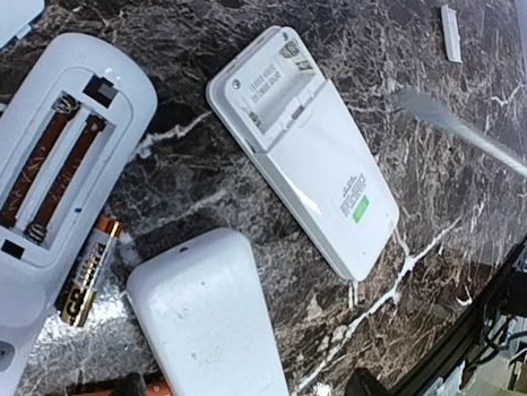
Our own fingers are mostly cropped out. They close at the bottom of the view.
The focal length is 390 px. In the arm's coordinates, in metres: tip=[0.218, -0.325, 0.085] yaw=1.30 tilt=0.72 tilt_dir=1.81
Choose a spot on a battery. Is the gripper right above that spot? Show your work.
Battery: at (79, 295)
Going straight down, the gripper lands at: (158, 321)
Gap right in the image ≈ -0.026 m
Gap up in the image ≈ 0.012 m
Image right, in the arm's axes = (cos(yaw), sin(yaw)) = (cos(1.30), sin(1.30)) = (0.267, 0.964)
Image up, in the arm's axes = (-sin(yaw), cos(yaw)) = (-0.964, 0.267)
Move = gap right × image right + gap up × image up = -0.026 × (0.267, 0.964) + 0.012 × (-0.964, 0.267) = (-0.019, -0.022) m
New position = tip + move = (0.218, -0.325) + (-0.019, -0.022) = (0.199, -0.347) m
Distance to move = √((-0.019)² + (-0.022)²) = 0.029 m
Lined up (within 0.02 m)? 0.029 ≥ 0.02, so no
